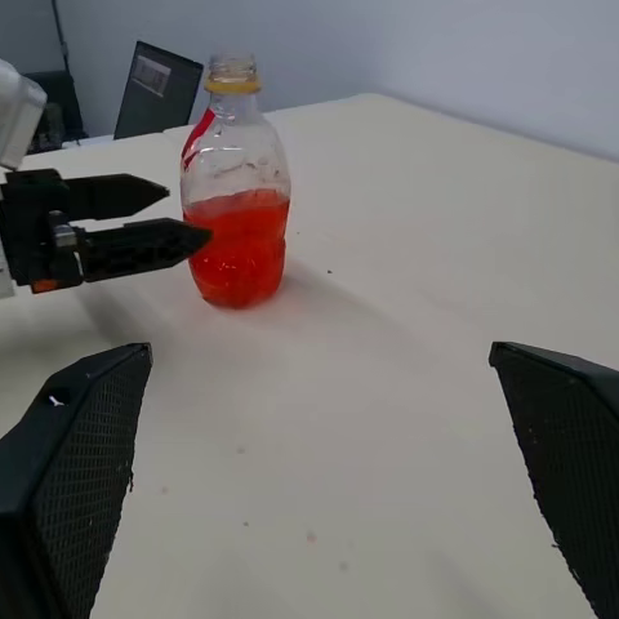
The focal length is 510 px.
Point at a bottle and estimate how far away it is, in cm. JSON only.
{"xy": [234, 167], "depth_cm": 28.9}
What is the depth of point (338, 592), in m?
0.199
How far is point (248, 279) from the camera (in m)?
0.329
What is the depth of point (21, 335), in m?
0.328
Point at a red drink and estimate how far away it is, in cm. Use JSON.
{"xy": [237, 271], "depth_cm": 32.3}
